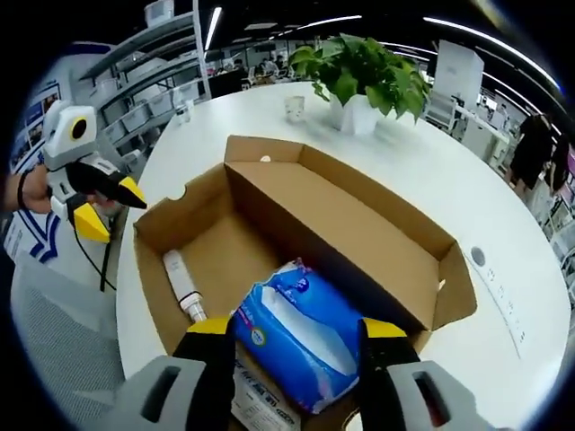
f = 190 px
What margin of depth does the surface at [358, 107] have over the surface at [314, 309]?
A: 0.254 m
B: 0.120 m
A
closer one? the surface at [281, 208] / the surface at [318, 175]
A: the surface at [281, 208]
B: the surface at [318, 175]
A
What's the camera depth reading for the surface at [275, 85]?
A: 1.141 m
B: 0.589 m
A
So how far is the surface at [281, 208] from the surface at [358, 107]?
A: 0.128 m
B: 0.408 m
C: 0.072 m
D: 0.229 m
B
Depth estimate for the surface at [133, 210], please.
A: 0.182 m
B: 0.330 m
C: 0.101 m
B
What's the straight distance from the surface at [275, 85] over to the surface at [314, 309]?
A: 1.554 m
B: 7.261 m
C: 0.719 m
D: 3.359 m
A
I'd like the distance from the camera to the surface at [316, 176].
A: 0.077 m
B: 0.302 m
C: 0.153 m
B
